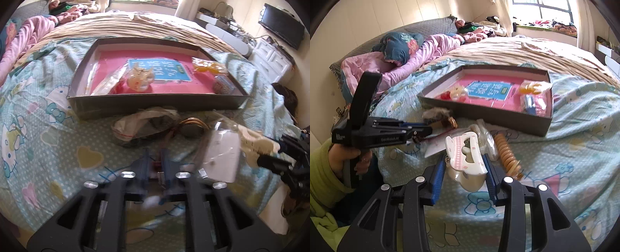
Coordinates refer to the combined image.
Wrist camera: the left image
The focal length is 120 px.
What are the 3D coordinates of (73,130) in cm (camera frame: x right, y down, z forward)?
(-10.0, 0.7, 12.3)

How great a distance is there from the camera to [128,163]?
0.115 meters

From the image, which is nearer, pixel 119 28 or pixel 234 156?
pixel 234 156

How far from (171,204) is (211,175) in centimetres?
4.8

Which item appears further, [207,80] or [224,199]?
[207,80]

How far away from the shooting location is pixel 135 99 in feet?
0.407

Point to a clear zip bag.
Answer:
[136,126]

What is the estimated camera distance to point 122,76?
0.519 ft

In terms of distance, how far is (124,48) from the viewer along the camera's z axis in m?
0.256

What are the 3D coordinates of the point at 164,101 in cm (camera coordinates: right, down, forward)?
(1.1, -2.6, 13.7)

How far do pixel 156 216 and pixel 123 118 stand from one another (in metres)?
0.106

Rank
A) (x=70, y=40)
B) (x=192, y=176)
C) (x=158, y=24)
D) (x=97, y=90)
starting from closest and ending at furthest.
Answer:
(x=192, y=176) < (x=97, y=90) < (x=70, y=40) < (x=158, y=24)

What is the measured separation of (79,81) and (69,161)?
0.362ft

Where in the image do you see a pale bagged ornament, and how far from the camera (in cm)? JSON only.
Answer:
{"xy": [138, 77], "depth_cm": 16.0}

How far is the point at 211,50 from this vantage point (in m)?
0.391

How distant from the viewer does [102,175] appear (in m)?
0.100

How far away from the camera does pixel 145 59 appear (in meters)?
0.239

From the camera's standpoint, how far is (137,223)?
3.17 inches

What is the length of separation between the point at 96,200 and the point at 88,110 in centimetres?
10.1
